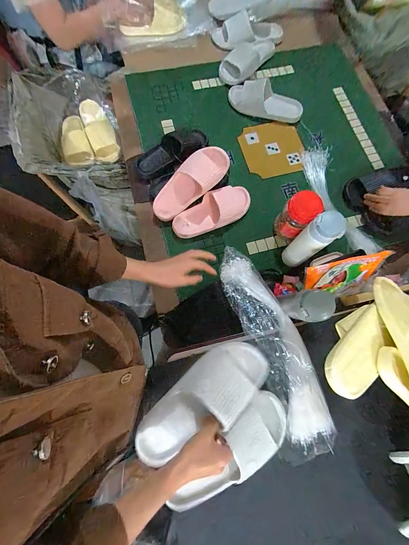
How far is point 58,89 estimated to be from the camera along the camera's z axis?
0.92 m

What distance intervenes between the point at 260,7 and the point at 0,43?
1.12m

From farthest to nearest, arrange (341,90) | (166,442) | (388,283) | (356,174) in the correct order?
(341,90)
(356,174)
(388,283)
(166,442)

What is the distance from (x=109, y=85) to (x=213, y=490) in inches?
56.72

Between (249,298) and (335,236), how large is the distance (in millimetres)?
230

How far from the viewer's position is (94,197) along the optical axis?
932 mm

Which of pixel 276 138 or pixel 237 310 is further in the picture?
pixel 276 138

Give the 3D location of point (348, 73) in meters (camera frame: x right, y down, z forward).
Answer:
(0.637, -0.876, 1.009)

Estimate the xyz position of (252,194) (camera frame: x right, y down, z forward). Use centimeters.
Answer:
(16.5, -27.2, 79.4)

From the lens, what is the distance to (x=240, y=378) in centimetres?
43.9

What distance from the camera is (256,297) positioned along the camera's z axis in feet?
1.80

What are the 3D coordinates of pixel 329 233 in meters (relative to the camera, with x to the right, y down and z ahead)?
(0.265, -0.082, 0.483)

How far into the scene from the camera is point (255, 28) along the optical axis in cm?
110.7

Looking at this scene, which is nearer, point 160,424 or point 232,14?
point 160,424

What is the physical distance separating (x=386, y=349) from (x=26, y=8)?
1.50 meters

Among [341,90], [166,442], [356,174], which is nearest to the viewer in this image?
[166,442]

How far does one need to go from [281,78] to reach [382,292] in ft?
3.15

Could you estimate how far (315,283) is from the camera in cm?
51.7

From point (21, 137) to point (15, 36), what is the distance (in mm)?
534

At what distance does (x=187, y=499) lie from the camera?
42.4 centimetres

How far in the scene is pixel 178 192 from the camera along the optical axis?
0.68m

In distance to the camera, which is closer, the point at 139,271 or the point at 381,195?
the point at 139,271

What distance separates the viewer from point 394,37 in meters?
0.98
